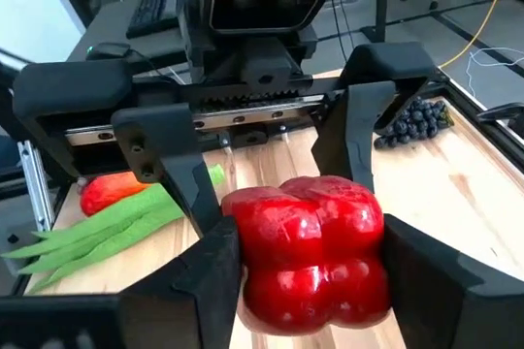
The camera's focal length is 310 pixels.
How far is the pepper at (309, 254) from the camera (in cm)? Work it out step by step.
Real span ≈ 4.1 cm
Opposite edges: (244, 262), (379, 246)
Apparent span = √((379 − 244)² + (262 − 246)²) = 136 px
Distance = focal length × real span ÷ apparent span = 310 × 4.1 ÷ 136 = 9.3 cm
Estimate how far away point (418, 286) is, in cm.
7.6
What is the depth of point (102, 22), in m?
1.063
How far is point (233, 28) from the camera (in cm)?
13.8
